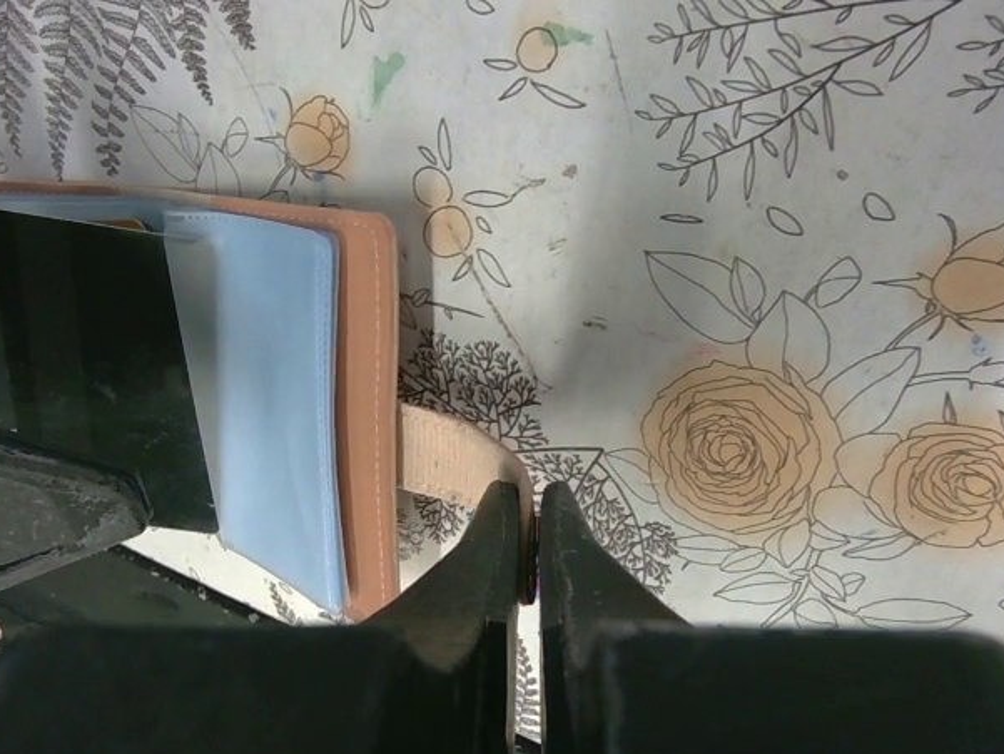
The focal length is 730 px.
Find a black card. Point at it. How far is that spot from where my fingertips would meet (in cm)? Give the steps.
Where the fingertips would meet: pixel (530, 498), depth ≈ 14.9 cm
Black card: pixel (102, 393), depth ≈ 18.7 cm
Forward = object depth - fingertip depth = 18.7 - 14.9 = 3.8 cm
Right of the fingertips ≈ -11.2 cm
Down from the fingertips ≈ -2.2 cm
Distance = sqrt(forward^2 + right^2 + down^2) = sqrt(3.8^2 + (-11.2)^2 + (-2.2)^2) = 12.0 cm
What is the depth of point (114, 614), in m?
0.28
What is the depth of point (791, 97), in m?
0.12
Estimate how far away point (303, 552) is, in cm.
18.3
